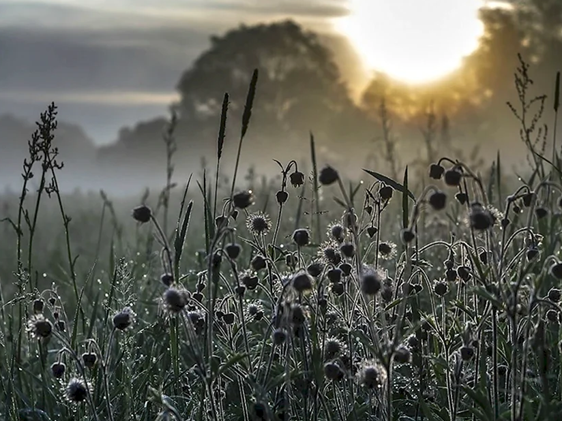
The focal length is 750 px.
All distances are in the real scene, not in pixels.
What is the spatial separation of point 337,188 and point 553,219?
484 centimetres

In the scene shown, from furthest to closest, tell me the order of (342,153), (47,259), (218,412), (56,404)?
(342,153)
(47,259)
(56,404)
(218,412)

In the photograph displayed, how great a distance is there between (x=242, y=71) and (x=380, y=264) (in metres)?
24.5

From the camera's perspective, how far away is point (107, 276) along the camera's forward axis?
4.44 m

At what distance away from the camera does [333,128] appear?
26.8 meters

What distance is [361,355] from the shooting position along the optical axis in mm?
2693

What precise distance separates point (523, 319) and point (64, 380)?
145 cm

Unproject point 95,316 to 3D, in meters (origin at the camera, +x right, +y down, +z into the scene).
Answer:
(-0.69, 0.39, 2.77)

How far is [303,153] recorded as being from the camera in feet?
24.1

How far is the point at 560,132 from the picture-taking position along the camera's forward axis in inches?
565

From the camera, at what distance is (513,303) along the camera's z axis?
168 centimetres

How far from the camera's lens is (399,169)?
5330 millimetres

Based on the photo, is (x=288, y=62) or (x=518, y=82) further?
(x=288, y=62)

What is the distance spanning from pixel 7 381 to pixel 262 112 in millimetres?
24835

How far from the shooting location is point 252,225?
6.69 feet

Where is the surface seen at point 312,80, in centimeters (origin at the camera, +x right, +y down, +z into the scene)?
(119, -488, 2816)

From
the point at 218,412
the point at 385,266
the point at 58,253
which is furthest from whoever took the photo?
the point at 58,253

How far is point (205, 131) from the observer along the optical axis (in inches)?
1126

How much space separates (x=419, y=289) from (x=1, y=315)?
161cm

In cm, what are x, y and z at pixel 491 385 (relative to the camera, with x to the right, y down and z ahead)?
(69, 57, 245)

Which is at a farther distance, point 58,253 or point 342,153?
point 342,153

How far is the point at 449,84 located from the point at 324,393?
51.1 feet

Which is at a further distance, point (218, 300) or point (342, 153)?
point (342, 153)
